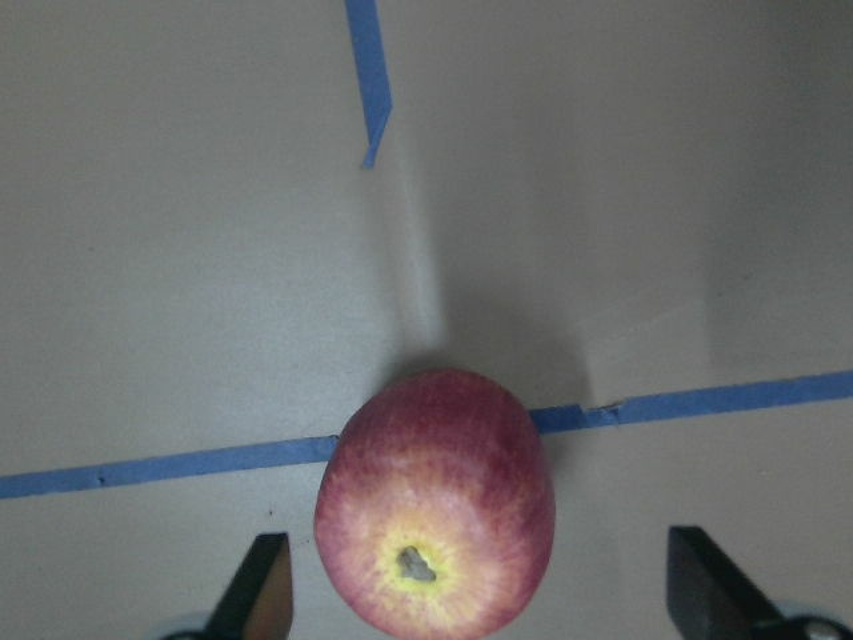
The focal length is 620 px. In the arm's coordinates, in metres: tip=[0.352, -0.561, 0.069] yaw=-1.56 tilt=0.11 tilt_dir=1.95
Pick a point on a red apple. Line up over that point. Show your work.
Red apple: at (433, 519)
Spot straight below the gripper: (475, 531)
Offset right in the picture ≈ -0.012 m
Offset up in the picture ≈ 0.002 m
Picture right, in the arm's axes = (cos(yaw), sin(yaw)) = (cos(-1.56), sin(-1.56)) = (0.011, -1.000)
Picture up, in the arm's axes = (-sin(yaw), cos(yaw)) = (1.000, 0.011)
Move = offset right × picture right + offset up × picture up = -0.012 × (0.011, -1.000) + 0.002 × (1.000, 0.011) = (0.002, 0.012) m
Goal = tip + move = (0.352, -0.561) + (0.002, 0.012) = (0.354, -0.549) m
Distance to move = √(0.002² + 0.012²) = 0.012 m
Lined up already (within 0.02 m)? 0.012 < 0.02, so yes
